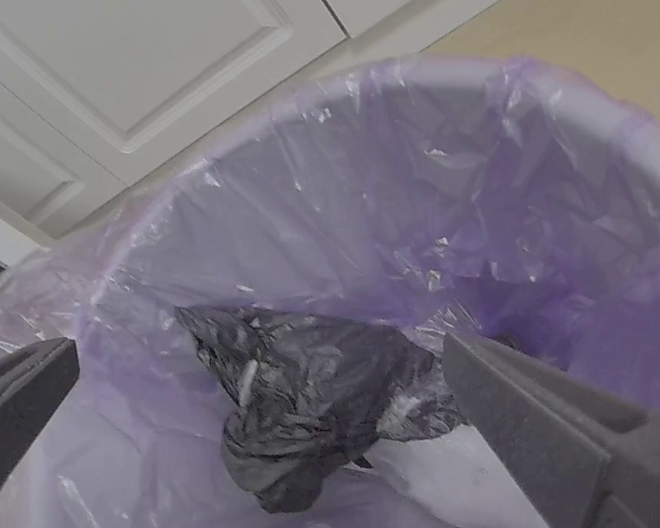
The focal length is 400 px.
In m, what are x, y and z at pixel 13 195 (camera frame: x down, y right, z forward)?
(-0.084, -0.521, 0.528)

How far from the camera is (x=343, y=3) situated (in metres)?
0.40

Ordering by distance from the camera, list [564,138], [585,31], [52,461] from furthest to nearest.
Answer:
[585,31] → [52,461] → [564,138]

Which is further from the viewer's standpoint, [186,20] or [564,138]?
[186,20]

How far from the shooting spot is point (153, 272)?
17.9 cm

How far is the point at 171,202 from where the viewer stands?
6.79 inches

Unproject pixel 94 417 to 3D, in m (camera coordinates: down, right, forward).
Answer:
(0.071, -0.095, 0.152)

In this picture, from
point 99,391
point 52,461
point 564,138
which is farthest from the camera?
point 99,391

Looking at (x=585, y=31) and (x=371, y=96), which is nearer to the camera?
(x=371, y=96)

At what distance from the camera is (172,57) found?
412mm

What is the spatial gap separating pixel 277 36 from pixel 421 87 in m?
0.38

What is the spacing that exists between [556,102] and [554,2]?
0.47 m

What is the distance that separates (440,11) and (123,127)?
1.513 ft

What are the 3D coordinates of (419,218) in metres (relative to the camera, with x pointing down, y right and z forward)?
(-0.017, 0.036, 0.162)

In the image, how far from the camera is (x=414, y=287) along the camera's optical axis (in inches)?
7.77

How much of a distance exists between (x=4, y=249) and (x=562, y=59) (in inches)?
21.51

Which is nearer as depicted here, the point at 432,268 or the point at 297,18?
the point at 432,268

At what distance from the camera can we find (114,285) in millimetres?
170

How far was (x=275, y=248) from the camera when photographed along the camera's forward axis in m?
0.20

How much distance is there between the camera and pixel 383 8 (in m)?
0.42

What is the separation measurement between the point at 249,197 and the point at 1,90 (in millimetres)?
481

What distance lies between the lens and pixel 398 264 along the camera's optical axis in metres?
0.19

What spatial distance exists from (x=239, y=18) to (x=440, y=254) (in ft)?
1.26
